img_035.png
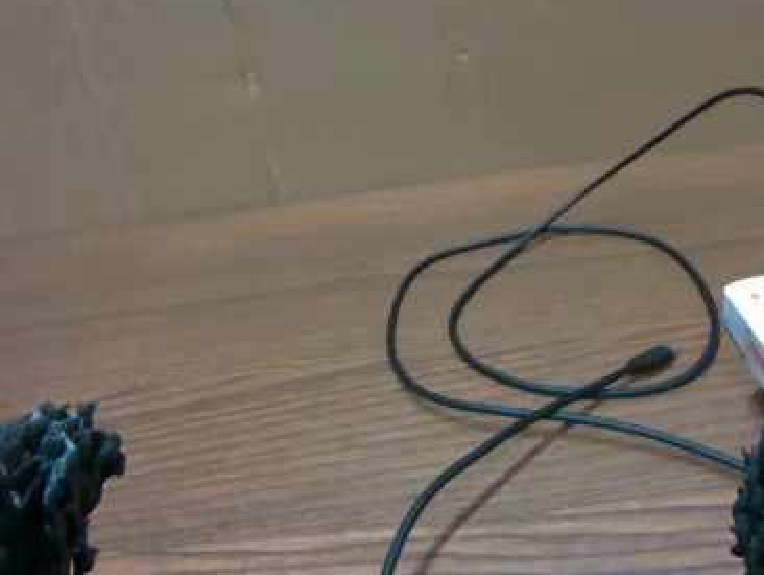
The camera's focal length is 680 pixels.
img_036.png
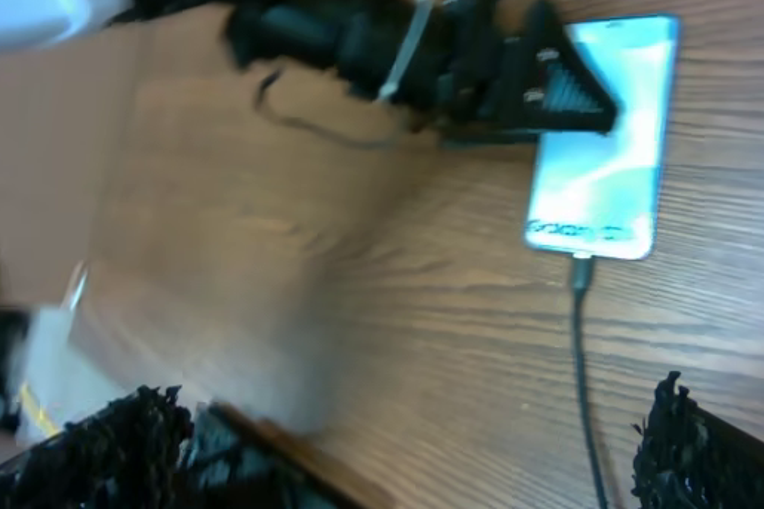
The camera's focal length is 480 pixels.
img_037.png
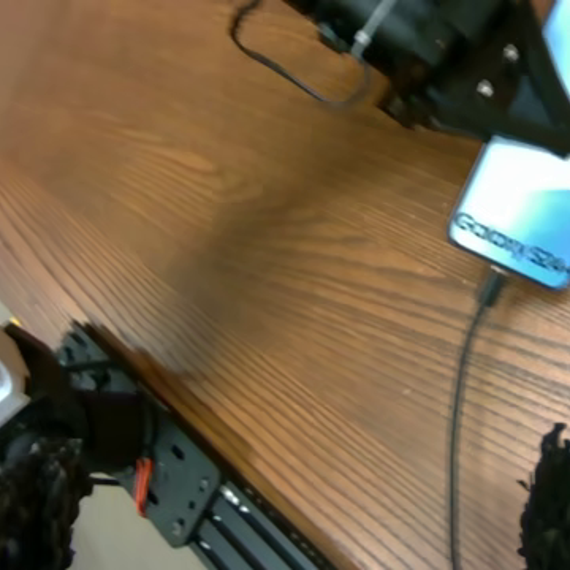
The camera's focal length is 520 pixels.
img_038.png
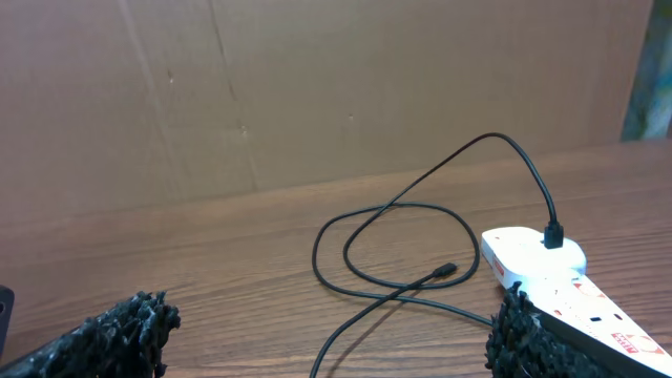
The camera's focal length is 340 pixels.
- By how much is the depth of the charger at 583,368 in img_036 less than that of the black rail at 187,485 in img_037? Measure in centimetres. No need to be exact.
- 9 centimeters
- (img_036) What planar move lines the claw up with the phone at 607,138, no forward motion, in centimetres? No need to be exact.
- 12 centimeters right, then 0 centimeters up
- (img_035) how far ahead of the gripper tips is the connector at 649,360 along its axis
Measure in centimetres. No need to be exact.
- 22 centimeters
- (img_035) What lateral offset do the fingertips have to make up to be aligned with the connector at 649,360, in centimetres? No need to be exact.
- 12 centimeters right
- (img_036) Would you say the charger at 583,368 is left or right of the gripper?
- Right
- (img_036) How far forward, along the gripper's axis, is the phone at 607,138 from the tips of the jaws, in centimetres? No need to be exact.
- 24 centimeters
